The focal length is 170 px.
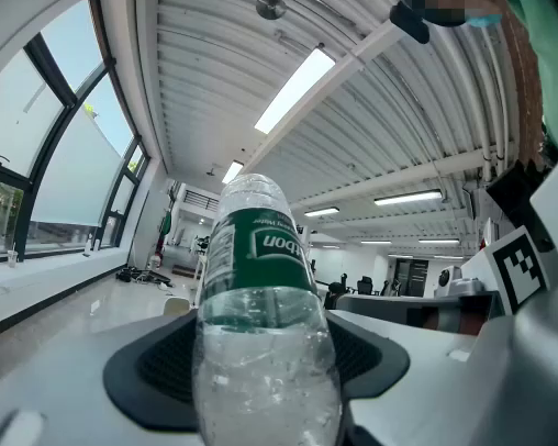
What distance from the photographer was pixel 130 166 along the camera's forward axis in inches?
96.12

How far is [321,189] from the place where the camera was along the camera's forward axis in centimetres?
388.2

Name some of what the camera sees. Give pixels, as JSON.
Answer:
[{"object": "bottle", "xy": [263, 316]}]

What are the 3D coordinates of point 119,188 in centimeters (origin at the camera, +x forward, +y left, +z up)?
(220.5, 286.9, 68.5)

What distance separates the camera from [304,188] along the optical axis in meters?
4.060

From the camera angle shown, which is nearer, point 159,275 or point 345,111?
point 345,111

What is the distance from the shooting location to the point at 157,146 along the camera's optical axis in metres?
2.711

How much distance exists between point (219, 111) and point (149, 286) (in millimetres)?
3070

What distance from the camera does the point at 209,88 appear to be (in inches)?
65.23

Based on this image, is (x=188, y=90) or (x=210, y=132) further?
(x=210, y=132)

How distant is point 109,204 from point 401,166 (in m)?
4.827

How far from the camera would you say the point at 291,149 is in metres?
2.724

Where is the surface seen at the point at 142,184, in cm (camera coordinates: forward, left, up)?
(293.8, 299.9, 92.0)

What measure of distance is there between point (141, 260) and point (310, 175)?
4.027 meters

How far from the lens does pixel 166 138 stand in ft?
9.112

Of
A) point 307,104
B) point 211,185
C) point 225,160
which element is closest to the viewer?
point 307,104

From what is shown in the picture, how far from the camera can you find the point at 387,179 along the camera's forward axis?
266.4 centimetres

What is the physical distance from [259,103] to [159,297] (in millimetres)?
3107
